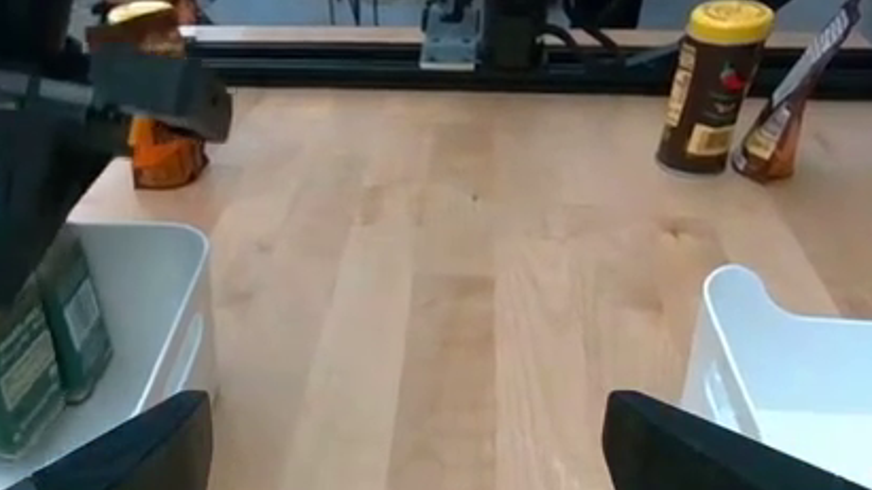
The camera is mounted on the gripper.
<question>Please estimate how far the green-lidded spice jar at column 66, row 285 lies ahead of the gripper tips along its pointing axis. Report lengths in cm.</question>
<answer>roughly 19.9 cm</answer>
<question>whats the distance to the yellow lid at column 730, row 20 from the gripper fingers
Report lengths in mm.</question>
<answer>roughly 448 mm</answer>
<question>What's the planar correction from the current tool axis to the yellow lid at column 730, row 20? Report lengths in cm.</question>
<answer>right: 23.4 cm, up: 8.2 cm</answer>
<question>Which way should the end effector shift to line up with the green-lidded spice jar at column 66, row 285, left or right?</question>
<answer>left</answer>
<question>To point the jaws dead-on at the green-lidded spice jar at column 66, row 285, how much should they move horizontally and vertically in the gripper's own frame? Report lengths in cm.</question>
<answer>left: 13.6 cm, down: 3.9 cm</answer>
